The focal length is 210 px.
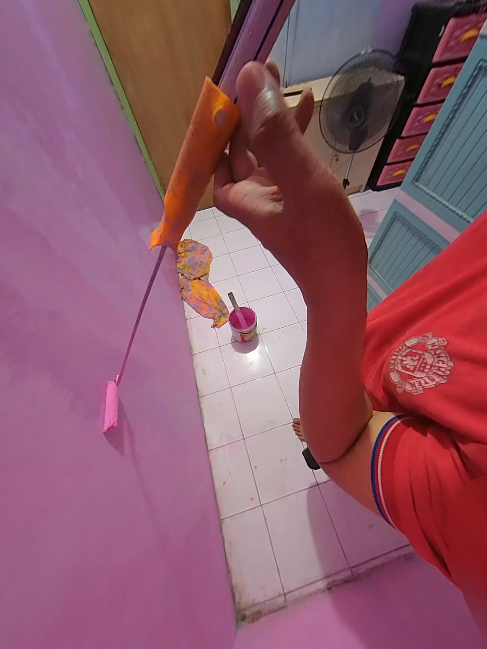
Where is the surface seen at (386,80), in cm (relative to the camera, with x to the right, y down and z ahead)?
(94.4, -161.7, 139.8)

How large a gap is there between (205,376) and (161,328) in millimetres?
407

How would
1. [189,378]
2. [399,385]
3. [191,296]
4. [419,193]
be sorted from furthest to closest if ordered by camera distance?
1. [191,296]
2. [189,378]
3. [419,193]
4. [399,385]

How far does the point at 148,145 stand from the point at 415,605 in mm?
2966

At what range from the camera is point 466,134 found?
0.601 m

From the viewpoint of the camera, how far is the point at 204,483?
0.940m

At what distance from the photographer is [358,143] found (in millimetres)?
1381

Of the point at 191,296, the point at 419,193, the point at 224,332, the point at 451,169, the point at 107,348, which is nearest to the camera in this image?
the point at 107,348

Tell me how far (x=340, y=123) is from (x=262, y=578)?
2317mm

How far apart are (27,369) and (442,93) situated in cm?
283.7

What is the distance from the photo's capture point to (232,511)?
1008 millimetres

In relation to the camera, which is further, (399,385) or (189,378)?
(189,378)

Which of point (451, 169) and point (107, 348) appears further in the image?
point (451, 169)

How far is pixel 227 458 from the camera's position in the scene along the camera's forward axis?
44.21 inches

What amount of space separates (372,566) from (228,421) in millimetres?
833

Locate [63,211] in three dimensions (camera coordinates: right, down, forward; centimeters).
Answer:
(-50.4, -31.6, 59.1)

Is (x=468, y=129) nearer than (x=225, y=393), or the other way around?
(x=468, y=129)

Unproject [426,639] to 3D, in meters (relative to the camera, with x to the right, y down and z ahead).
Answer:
(0.502, 0.867, 0.581)

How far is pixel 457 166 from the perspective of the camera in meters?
0.640

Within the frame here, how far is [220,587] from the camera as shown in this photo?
0.730 meters

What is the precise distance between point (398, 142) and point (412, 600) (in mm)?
2805

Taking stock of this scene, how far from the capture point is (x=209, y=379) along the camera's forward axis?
1334mm

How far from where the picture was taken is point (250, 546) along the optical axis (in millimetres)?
949
